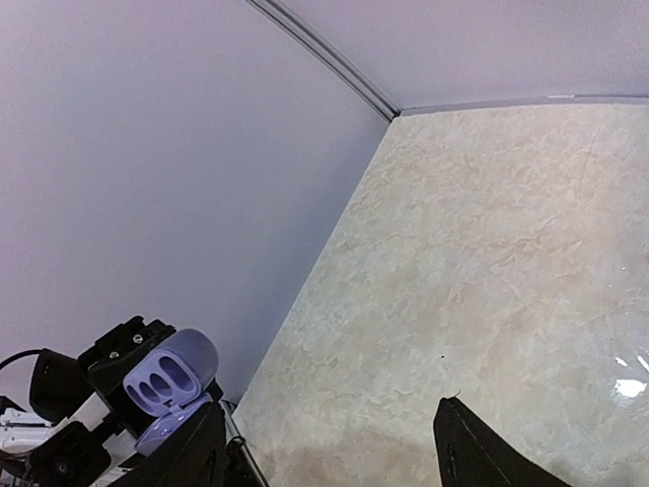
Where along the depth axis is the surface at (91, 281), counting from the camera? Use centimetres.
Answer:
The camera is 49.8 centimetres from the surface at (91, 281).
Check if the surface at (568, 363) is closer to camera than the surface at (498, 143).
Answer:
yes
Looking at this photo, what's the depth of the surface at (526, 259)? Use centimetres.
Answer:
Roughly 34.2 centimetres from the viewpoint.
